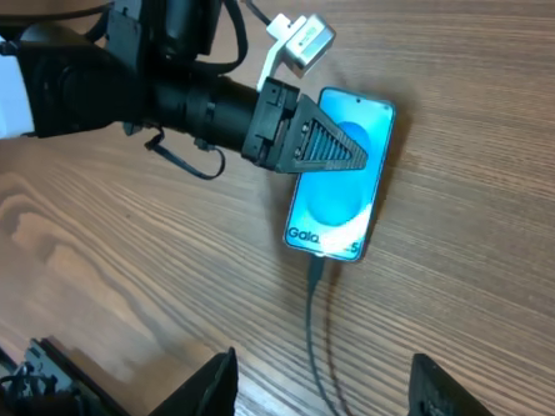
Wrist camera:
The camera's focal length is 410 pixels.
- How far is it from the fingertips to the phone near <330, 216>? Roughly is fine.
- 26 centimeters in a straight line.
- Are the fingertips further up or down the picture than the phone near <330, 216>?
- The fingertips are further down in the picture.
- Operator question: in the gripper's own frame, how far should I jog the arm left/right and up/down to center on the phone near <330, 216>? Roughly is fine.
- It's 1 centimeter to the right and 7 centimeters down.
